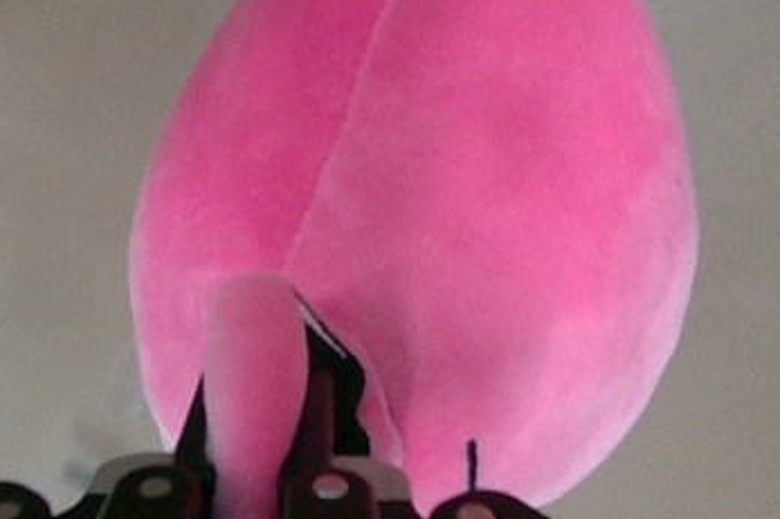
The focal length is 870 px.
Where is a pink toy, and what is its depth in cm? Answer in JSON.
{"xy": [419, 142], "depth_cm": 20.6}
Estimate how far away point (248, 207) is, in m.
0.20
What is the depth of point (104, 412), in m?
0.99
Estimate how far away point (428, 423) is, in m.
0.18
